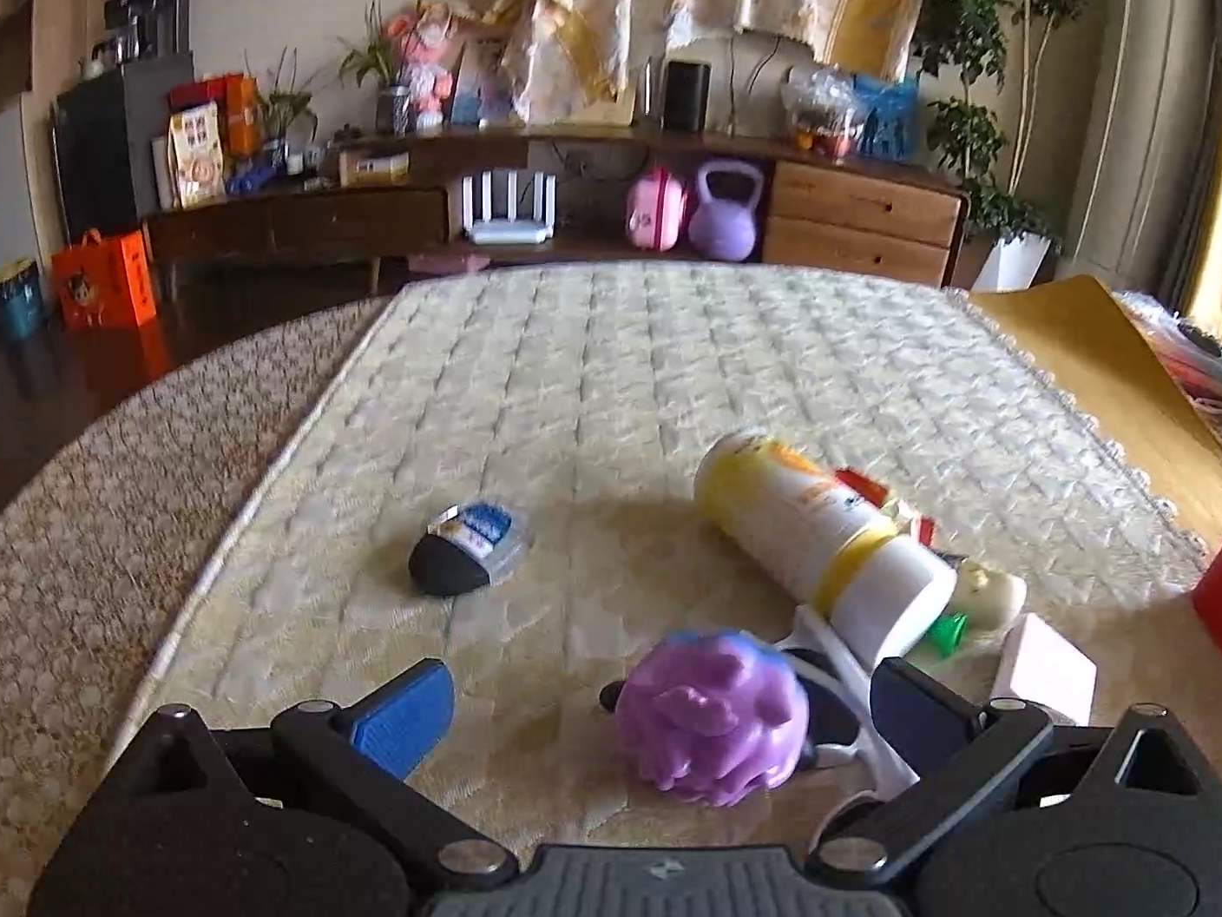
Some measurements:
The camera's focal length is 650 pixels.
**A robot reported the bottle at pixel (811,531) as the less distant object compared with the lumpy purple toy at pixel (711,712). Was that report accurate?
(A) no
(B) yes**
(A) no

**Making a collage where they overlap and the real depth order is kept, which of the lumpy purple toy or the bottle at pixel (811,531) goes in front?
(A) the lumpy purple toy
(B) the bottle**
(A) the lumpy purple toy

